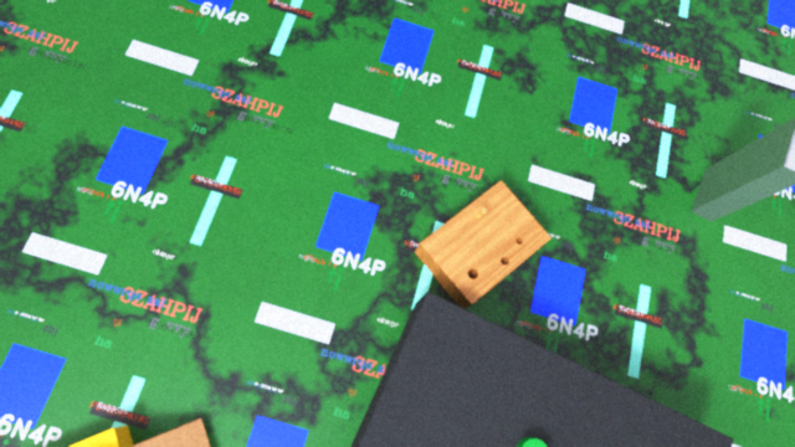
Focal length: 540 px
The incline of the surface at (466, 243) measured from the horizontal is 0°.
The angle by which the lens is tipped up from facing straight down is 18°.
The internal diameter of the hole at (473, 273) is 0.7 centimeters.
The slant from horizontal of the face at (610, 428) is 0°.
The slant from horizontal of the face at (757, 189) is 90°.
